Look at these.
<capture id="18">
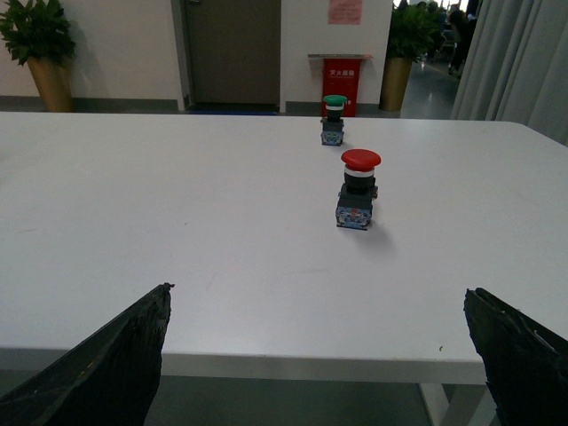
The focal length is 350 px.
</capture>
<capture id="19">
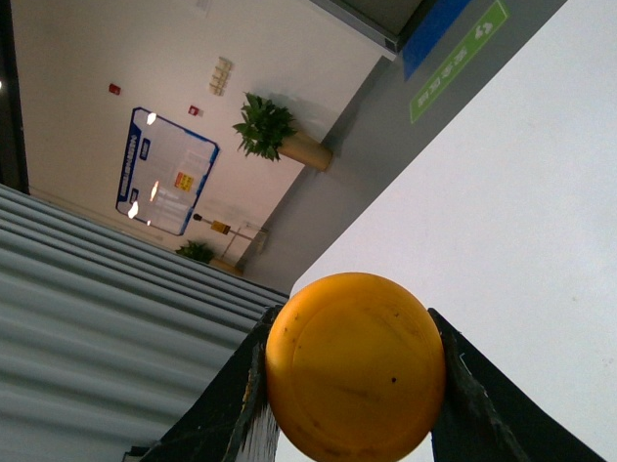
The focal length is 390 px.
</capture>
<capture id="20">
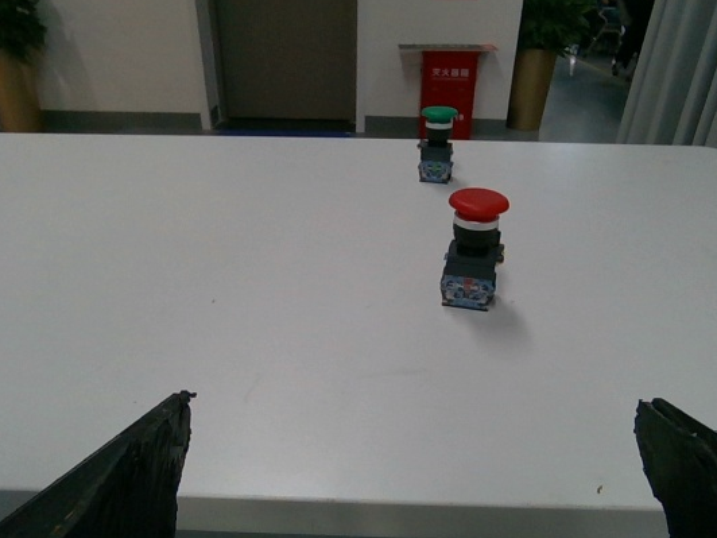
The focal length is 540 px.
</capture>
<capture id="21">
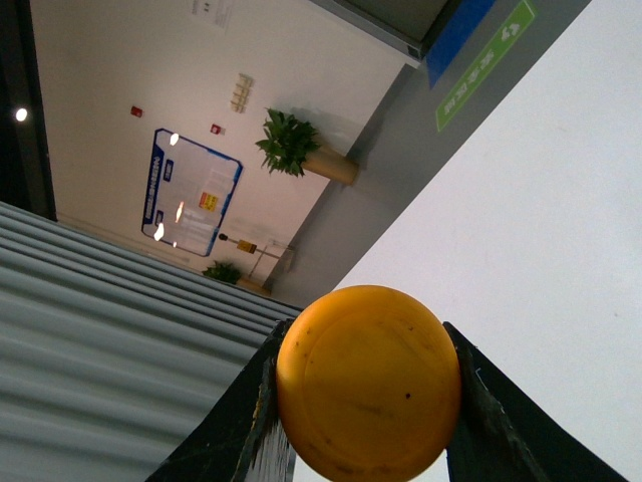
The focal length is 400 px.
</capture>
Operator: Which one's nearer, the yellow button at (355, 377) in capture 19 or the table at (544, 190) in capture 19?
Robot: yellow button
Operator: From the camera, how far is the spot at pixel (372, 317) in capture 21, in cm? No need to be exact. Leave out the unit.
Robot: 8
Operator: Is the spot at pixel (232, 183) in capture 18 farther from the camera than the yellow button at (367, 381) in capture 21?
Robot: Yes
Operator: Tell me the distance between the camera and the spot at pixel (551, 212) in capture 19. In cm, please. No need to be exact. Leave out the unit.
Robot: 33
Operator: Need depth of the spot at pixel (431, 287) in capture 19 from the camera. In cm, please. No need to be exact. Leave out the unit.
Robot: 44
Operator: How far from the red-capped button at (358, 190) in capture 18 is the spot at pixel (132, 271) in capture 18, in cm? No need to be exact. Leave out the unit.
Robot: 22
